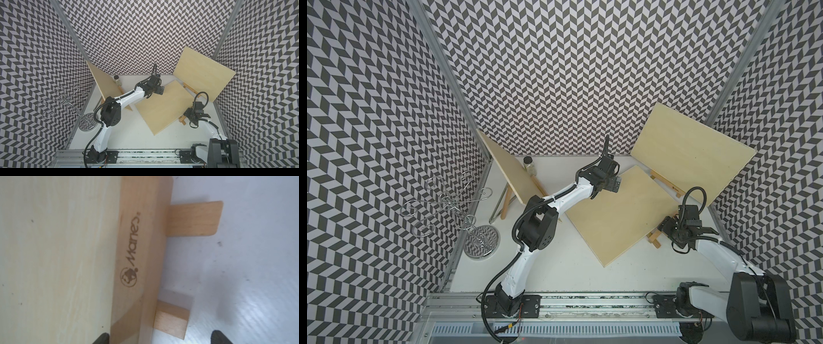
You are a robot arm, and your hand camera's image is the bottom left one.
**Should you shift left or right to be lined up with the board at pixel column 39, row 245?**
left

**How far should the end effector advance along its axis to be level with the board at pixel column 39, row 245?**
8.8cm

